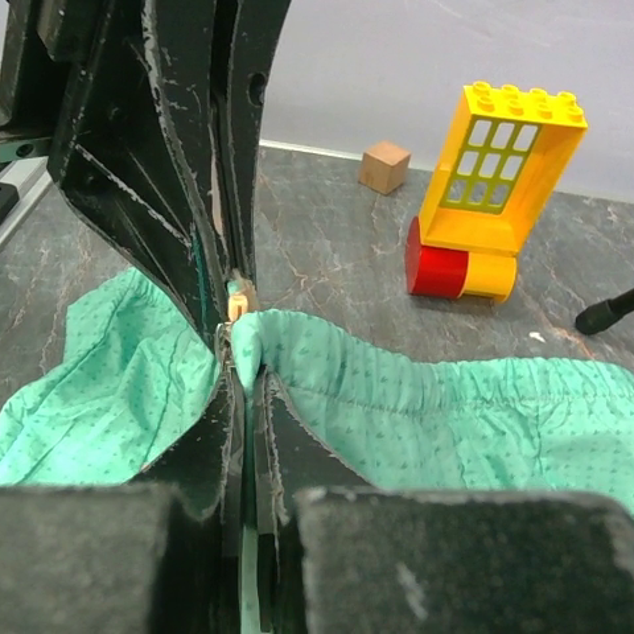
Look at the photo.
Exceeds 5 centimeters in width: the small wooden block at pixel (x=382, y=172)? -> no
9 centimeters of clearance, enough for the yellow toy block at pixel (x=514, y=132)? -> yes
The length of the yellow toy block at pixel (x=514, y=132) is what? Measure in centimeters. Digits only. -> 10.1
How far is the red block at pixel (x=433, y=264) from where the picture was taken? Measure in centimeters. Digits only. -> 37.6
